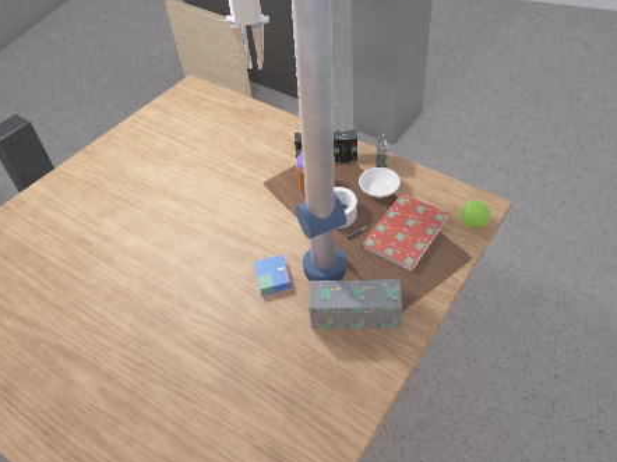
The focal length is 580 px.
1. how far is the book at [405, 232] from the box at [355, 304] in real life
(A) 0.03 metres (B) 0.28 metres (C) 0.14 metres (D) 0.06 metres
B
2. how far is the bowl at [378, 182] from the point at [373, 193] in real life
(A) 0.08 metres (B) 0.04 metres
B
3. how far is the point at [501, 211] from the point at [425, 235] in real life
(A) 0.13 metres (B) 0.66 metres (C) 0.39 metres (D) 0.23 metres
D
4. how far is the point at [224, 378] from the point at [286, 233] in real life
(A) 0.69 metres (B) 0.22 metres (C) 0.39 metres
C
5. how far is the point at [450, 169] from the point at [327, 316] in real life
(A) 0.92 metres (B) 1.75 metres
B
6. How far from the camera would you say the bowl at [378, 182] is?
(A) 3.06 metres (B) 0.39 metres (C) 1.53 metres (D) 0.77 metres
C
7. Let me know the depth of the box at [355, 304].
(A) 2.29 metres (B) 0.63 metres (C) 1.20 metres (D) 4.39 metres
C
